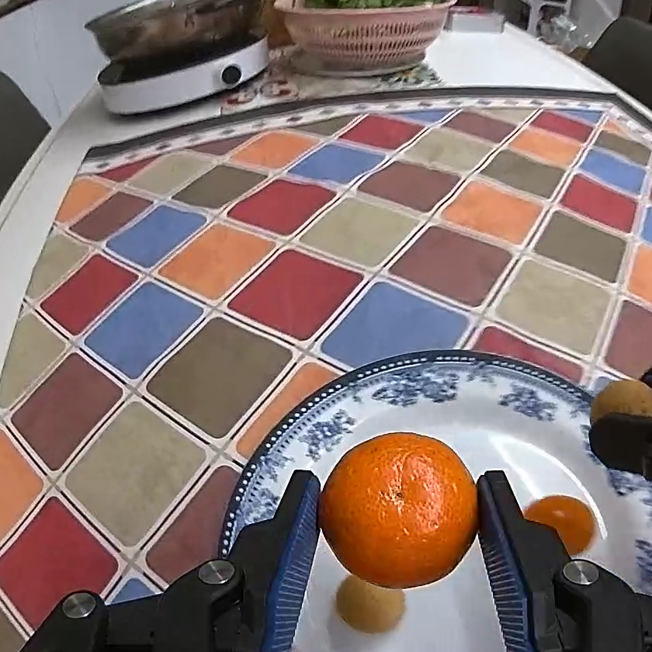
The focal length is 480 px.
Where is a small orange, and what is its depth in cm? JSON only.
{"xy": [396, 515], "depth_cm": 9.8}
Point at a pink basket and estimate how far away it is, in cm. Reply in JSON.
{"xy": [392, 36], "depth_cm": 48.2}
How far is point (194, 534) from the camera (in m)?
0.206
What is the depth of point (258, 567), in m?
0.081
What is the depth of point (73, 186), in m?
0.403
